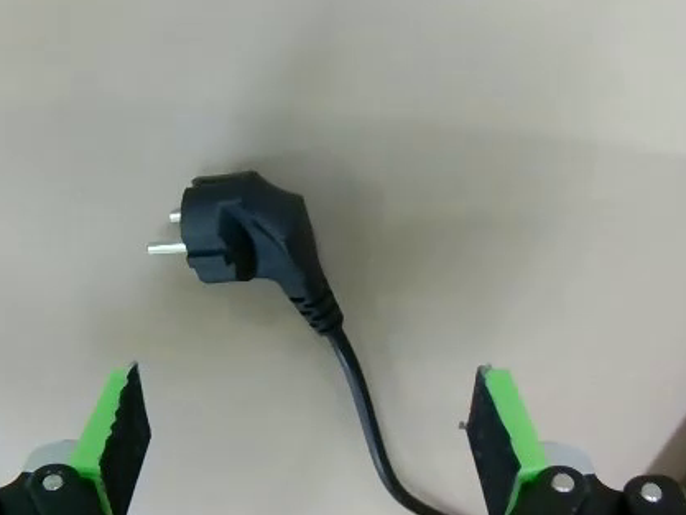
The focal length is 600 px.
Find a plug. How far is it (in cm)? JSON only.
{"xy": [245, 227], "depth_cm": 18.5}
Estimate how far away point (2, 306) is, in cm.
22.4
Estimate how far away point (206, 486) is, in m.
0.241
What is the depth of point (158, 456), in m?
0.239
